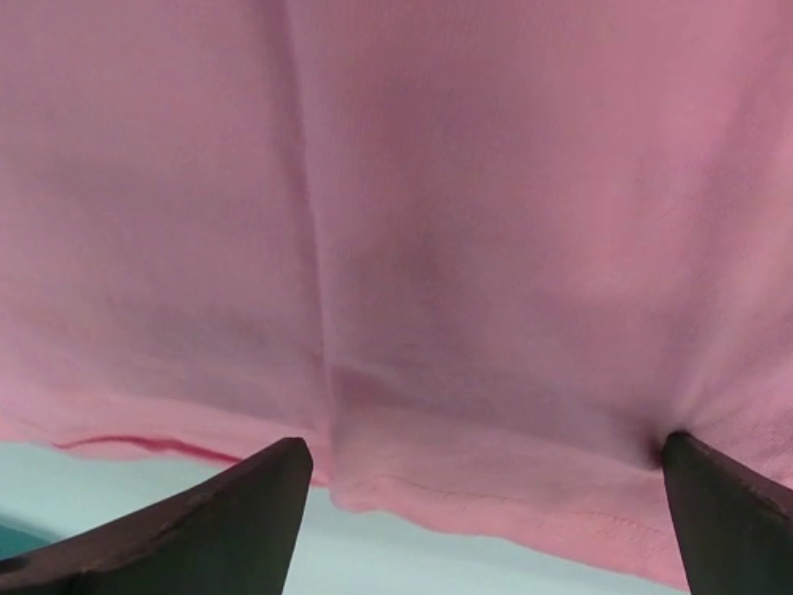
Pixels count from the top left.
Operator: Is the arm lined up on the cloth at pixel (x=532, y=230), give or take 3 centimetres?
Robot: No.
